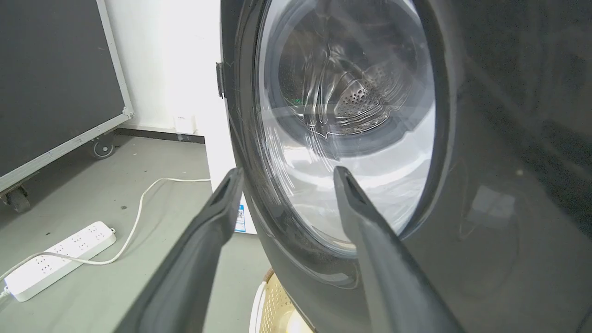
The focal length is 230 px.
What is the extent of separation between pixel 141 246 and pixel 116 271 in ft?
0.272

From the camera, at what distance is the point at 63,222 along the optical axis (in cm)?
69.7

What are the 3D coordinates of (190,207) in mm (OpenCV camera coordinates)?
(-354, 160, 777)

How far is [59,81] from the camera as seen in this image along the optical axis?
2.356ft

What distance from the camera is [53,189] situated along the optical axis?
2.696 ft

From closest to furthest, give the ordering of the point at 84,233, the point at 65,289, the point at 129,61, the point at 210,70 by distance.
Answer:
the point at 210,70 < the point at 65,289 < the point at 84,233 < the point at 129,61

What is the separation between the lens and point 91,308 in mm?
494

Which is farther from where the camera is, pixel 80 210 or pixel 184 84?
pixel 184 84

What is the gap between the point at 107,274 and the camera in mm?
564

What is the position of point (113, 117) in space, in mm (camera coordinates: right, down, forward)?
(-782, -195, 964)

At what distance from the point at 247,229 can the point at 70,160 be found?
964mm

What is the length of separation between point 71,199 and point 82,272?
1.208 feet

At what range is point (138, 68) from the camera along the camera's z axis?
3.224 feet

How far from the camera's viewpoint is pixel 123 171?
0.936 meters

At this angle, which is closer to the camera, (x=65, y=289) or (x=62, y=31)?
(x=65, y=289)

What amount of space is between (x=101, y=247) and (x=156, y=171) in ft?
1.259

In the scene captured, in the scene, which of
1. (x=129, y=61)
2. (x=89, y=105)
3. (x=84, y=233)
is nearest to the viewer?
(x=84, y=233)

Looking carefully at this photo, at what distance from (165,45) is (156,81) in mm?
173

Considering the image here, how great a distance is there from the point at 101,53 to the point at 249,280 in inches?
39.46

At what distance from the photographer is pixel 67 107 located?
762 millimetres

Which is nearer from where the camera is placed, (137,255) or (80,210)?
(137,255)

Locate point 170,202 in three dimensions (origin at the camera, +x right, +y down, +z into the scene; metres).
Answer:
(-0.434, 0.145, 0.797)

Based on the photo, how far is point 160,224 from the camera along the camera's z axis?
713 mm
